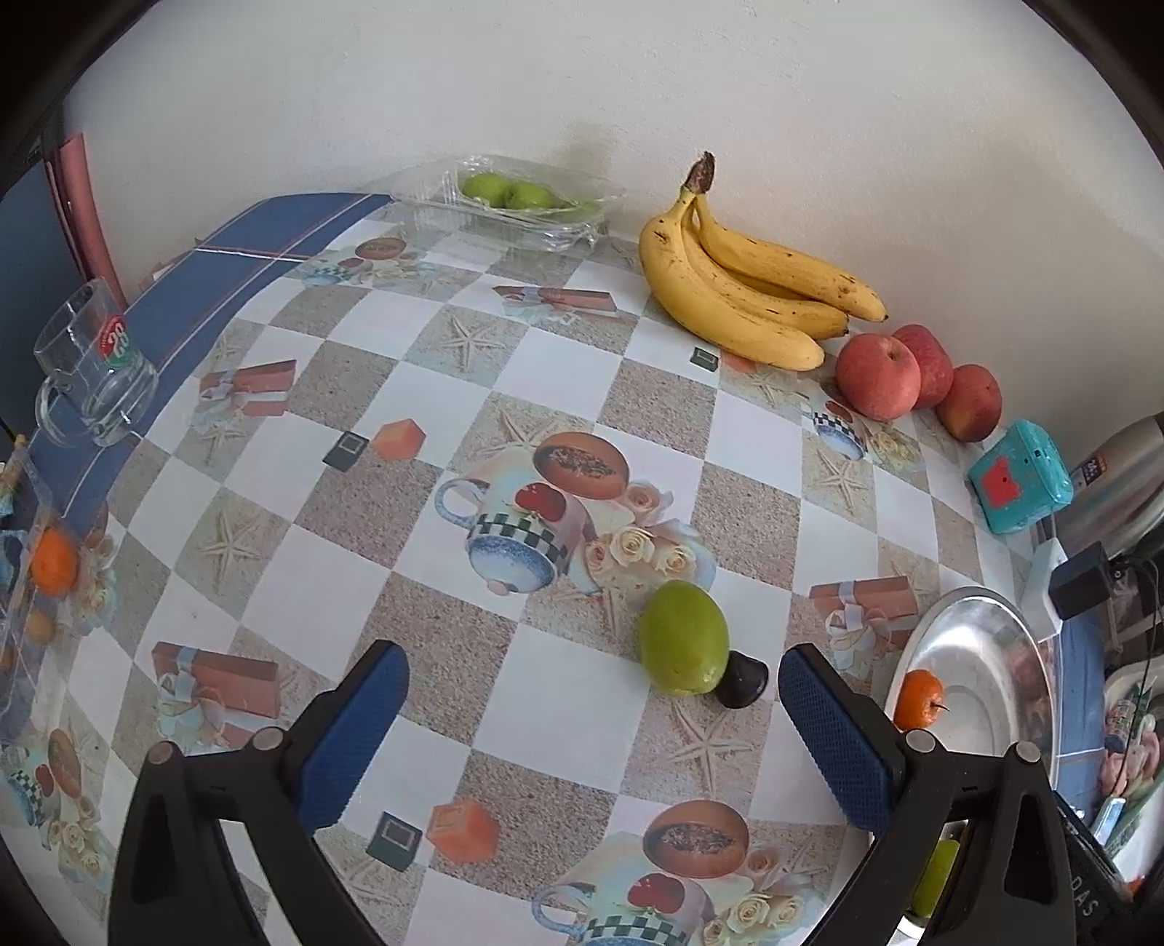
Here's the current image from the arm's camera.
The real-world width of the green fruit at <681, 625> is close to 0.038 meters.
